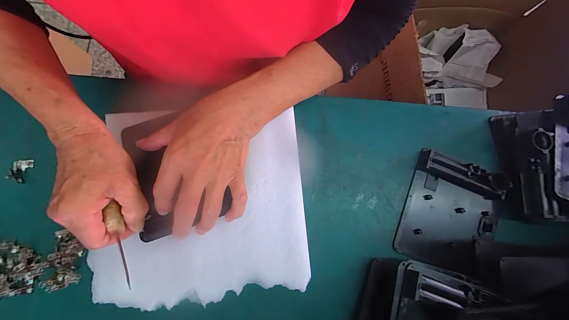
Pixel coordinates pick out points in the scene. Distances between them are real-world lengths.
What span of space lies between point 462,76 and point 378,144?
0.75 m

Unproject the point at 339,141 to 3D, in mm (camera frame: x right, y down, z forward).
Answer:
(69, -23, 306)

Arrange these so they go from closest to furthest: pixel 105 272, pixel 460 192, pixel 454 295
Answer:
pixel 454 295
pixel 105 272
pixel 460 192

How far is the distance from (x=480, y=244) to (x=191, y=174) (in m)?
0.33

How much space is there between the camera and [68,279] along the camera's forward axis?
262 millimetres

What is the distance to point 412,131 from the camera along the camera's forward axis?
312mm

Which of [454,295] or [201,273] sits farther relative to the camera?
[201,273]

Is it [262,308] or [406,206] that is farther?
[406,206]

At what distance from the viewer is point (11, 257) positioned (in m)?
0.26

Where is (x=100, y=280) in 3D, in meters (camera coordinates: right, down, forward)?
(-0.197, 0.129, 0.258)

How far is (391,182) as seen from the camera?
0.30 meters

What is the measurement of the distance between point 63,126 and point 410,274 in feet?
1.13

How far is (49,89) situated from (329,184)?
0.29m

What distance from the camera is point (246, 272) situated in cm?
26.4

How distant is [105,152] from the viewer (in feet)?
0.72

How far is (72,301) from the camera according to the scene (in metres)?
0.26

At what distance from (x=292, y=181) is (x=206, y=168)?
0.331 feet

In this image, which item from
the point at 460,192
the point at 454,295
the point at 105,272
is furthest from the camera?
the point at 460,192

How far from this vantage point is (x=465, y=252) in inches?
10.95

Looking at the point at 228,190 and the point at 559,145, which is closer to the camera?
the point at 228,190

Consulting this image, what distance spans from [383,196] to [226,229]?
0.19 meters

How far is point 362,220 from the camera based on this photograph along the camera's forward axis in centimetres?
28.8

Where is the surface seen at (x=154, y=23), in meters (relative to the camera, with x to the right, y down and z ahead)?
(-0.108, -0.113, 0.200)
